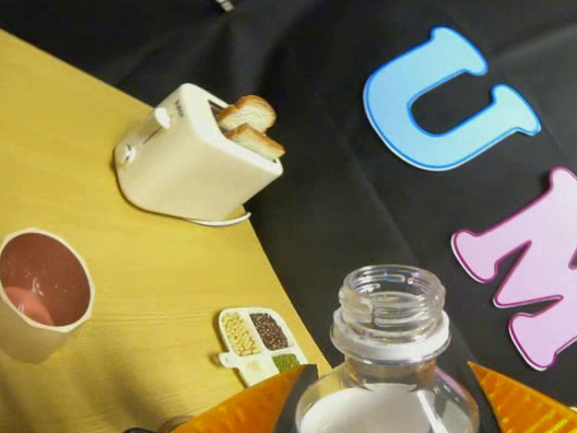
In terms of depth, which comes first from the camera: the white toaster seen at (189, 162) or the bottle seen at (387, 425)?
I'd say the bottle.
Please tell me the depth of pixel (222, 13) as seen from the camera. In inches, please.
I'd say 35.7 inches.
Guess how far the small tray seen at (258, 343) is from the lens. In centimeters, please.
45.8 centimeters.
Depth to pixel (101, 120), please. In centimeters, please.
I'd say 54.5 centimeters.
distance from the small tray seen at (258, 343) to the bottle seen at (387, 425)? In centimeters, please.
About 40.1 centimeters apart.
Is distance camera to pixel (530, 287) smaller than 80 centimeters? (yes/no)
Yes
